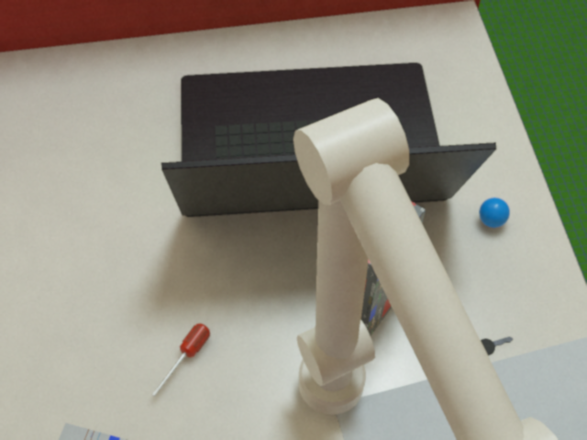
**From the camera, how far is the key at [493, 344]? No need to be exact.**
99 cm

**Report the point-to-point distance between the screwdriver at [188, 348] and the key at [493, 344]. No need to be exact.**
37 cm

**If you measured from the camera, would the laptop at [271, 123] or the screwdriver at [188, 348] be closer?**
the screwdriver

